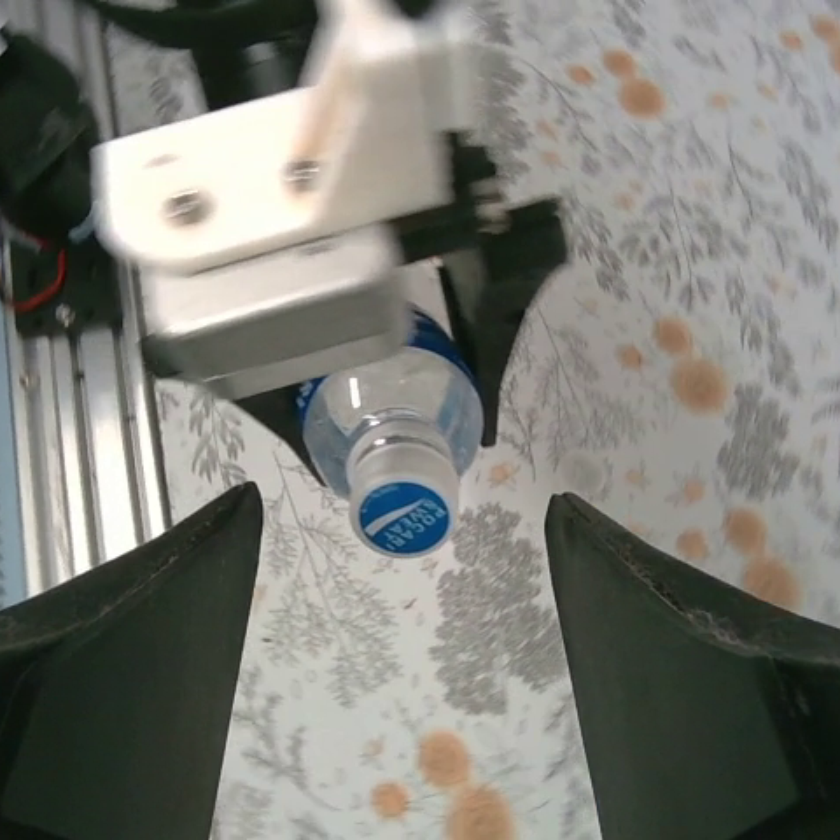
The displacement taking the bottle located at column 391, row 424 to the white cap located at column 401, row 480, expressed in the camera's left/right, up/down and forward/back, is 0.1 in to the right, 0.6 in down and 0.9 in back.
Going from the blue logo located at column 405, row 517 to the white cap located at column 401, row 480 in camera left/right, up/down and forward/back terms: 0.0 in to the left, 0.4 in up and 0.2 in back.
